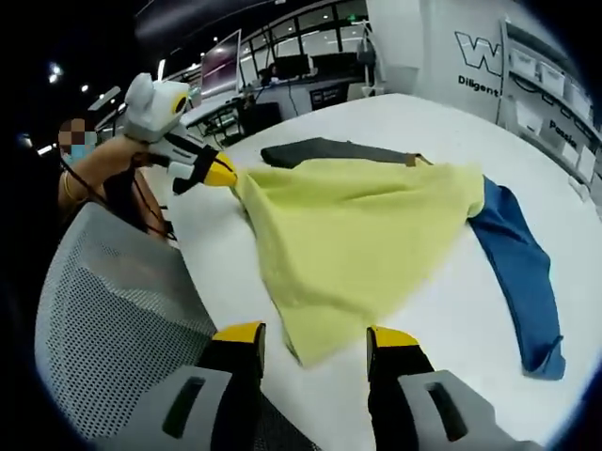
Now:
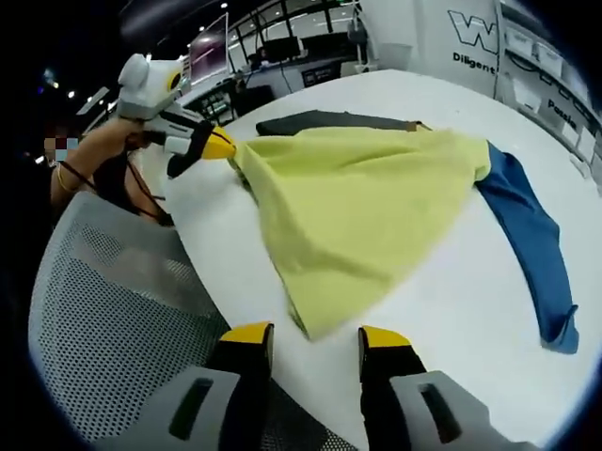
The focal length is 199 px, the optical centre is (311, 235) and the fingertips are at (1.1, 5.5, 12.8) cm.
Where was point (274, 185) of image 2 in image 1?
[271, 219]
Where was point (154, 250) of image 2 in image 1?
[158, 267]
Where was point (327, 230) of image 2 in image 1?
[322, 267]
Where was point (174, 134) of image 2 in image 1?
[178, 160]
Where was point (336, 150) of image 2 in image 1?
[334, 184]
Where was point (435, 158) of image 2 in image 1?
[431, 195]
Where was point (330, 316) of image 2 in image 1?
[322, 347]
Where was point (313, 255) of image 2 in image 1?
[307, 290]
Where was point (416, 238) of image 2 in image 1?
[405, 276]
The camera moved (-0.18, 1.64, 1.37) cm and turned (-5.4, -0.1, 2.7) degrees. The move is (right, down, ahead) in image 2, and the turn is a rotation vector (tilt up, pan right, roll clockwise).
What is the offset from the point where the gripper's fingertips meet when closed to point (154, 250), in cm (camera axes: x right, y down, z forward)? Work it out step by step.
Match in image 1: (158, 267)
Lens distortion: too large to triangulate
Depth ≈ 19.2 cm
Right of the camera ≈ -19.7 cm
Down from the camera ≈ 1.9 cm
Offset = (right, down, depth) − fingertips = (-19.7, 1.9, 19.2) − (1.1, 5.5, 12.8) = (-20.8, -3.6, 6.4) cm
Between the fingers? no
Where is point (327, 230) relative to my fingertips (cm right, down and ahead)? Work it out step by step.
Match in image 1: (322, 267)
Lens distortion: small
With the camera's turn undone = (322, 267) rotated by (5.4, 0.1, -2.7) degrees = (323, 247)
Disparity in y = 247 − 230 = 17 px
Pixels from centre = 247 − 235 = 12 px
Depth = (focal length × move down − pixels from centre × move ahead) ÷ disparity = (199 × 1.64 − 12 × 1.37) ÷ 17 = (326.36 − 16.44) ÷ 17 = 309.92 ÷ 17 = 18.2 cm
Right of the camera = (x − centre x) × depth ÷ focal length = (327 − 311) × 18.2 ÷ 199 = 1.5 cm
Down from the camera = (y − centre y) × depth ÷ focal length = (230 − 235) × 18.2 ÷ 199 = -0.5 cm
Offset = (right, down, depth) − fingertips = (1.5, -0.5, 18.2) − (1.1, 5.5, 12.8) = (0.4, -6.0, 5.4) cm
Between the fingers? no
